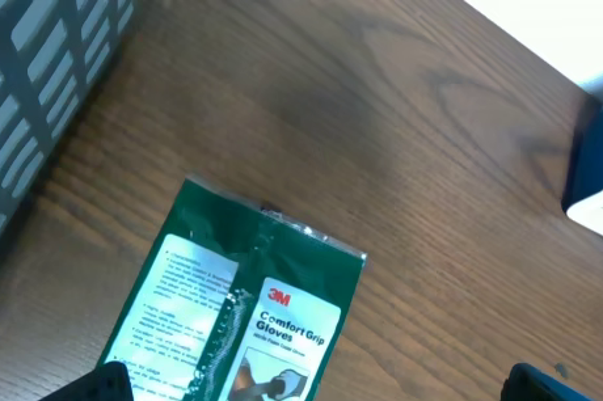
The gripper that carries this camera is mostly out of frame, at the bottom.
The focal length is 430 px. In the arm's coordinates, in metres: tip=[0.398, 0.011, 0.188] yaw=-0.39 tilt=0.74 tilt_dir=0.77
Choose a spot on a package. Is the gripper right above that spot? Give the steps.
Package: at (227, 329)
Spot straight below the gripper: (211, 347)
Error right in the picture: about 0.010 m
Error up in the picture: about 0.010 m
Picture right, in the arm's axes = (cos(yaw), sin(yaw)) = (cos(-0.39), sin(-0.39)) = (0.925, -0.380)
Picture up, in the arm's axes = (-sin(yaw), cos(yaw)) = (0.380, 0.925)
Move = error right * picture right + error up * picture up = 0.010 * (0.925, -0.380) + 0.010 * (0.380, 0.925) = (0.013, 0.005) m
Goal = tip + move = (0.398, 0.011) + (0.013, 0.005) = (0.411, 0.016) m
Length of the move = sqrt(0.013^2 + 0.005^2) = 0.014 m
Lined up (within 0.02 m)? 0.014 < 0.02, so yes
